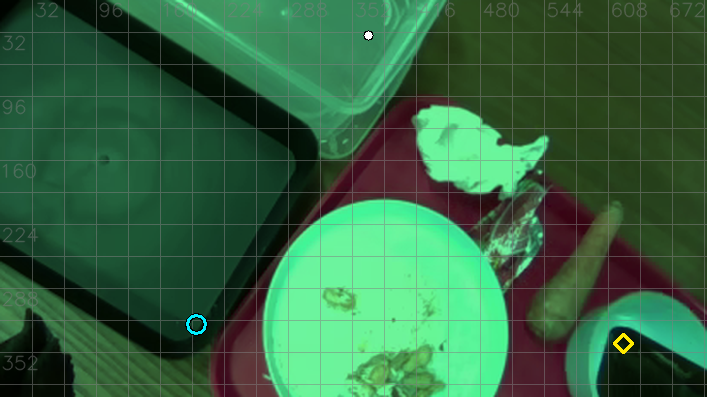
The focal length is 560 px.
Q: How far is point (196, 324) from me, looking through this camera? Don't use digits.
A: forty centimetres
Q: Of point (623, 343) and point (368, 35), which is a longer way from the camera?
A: point (368, 35)
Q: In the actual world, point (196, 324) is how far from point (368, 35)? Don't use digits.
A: twenty-seven centimetres
